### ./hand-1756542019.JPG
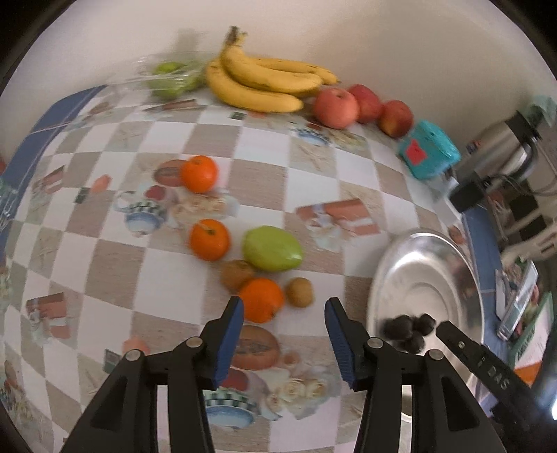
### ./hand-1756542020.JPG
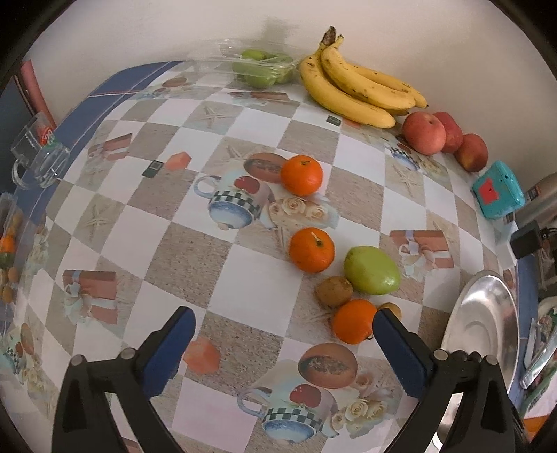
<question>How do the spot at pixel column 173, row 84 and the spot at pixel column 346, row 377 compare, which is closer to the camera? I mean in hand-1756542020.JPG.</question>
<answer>the spot at pixel column 346, row 377</answer>
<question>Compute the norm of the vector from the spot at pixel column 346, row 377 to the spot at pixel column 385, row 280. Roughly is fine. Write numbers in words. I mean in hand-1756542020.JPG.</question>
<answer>ninety millimetres</answer>
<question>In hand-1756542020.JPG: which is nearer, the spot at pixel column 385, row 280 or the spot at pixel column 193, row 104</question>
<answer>the spot at pixel column 385, row 280</answer>
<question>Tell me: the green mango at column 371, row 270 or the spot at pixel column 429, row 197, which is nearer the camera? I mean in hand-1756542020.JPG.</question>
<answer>the green mango at column 371, row 270</answer>
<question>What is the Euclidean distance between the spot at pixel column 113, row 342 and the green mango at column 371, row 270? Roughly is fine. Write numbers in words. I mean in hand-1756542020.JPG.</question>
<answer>two hundred thirty-seven millimetres</answer>
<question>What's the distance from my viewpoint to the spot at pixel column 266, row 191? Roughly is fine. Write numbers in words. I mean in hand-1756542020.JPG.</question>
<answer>two hundred eight millimetres</answer>
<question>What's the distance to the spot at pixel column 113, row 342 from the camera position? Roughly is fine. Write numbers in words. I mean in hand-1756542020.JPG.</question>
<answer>one hundred thirty-seven millimetres</answer>
